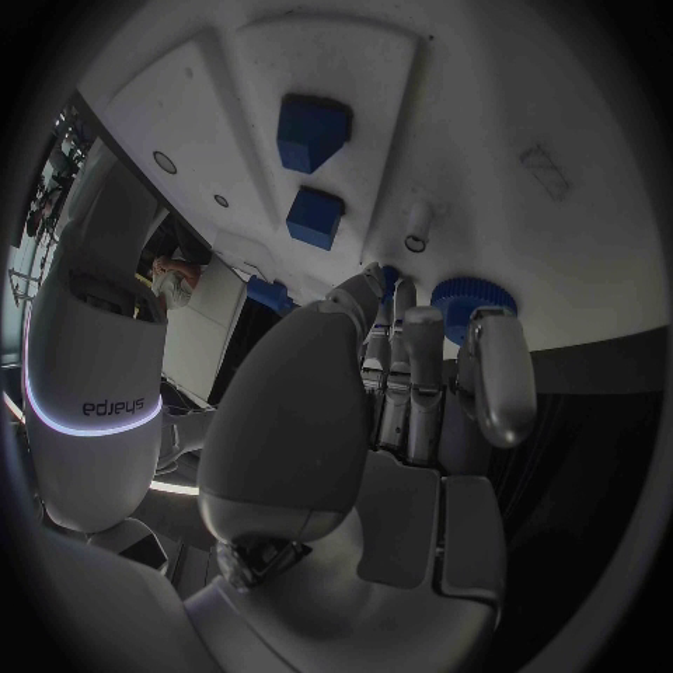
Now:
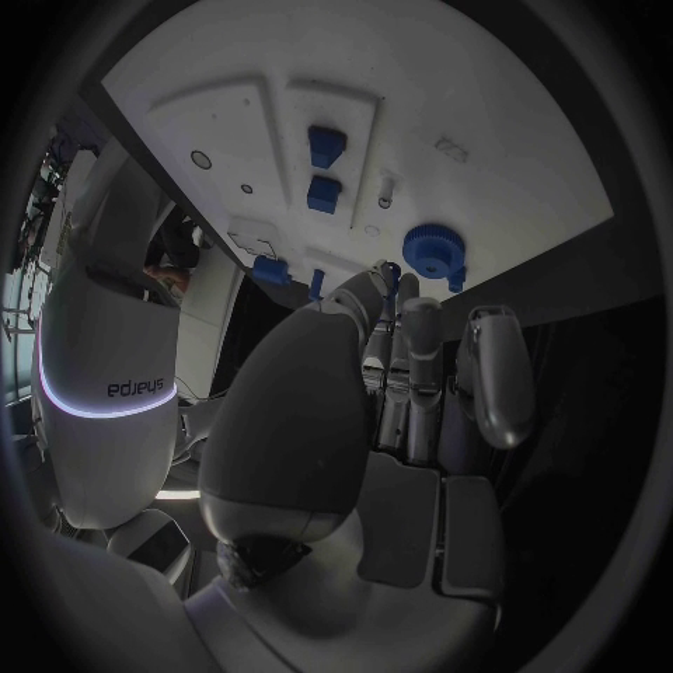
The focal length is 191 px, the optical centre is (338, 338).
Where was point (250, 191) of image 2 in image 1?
[225, 204]
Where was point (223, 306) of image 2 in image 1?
[231, 307]
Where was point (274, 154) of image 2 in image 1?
[241, 153]
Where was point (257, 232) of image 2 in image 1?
[244, 252]
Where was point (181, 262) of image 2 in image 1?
[193, 258]
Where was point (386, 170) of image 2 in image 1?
[423, 186]
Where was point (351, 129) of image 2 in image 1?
[362, 98]
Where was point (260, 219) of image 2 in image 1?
[247, 237]
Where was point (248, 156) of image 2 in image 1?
[211, 156]
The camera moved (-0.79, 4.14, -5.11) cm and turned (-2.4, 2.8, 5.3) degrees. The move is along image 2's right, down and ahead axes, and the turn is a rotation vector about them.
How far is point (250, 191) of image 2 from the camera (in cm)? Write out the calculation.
Match in image 1: (225, 204)
Lens distortion: too large to triangulate
Depth by eye ~ 15.8 cm
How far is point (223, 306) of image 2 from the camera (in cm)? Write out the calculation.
Match in image 1: (231, 307)
Lens distortion: too large to triangulate
Depth by eye ~ 149.2 cm
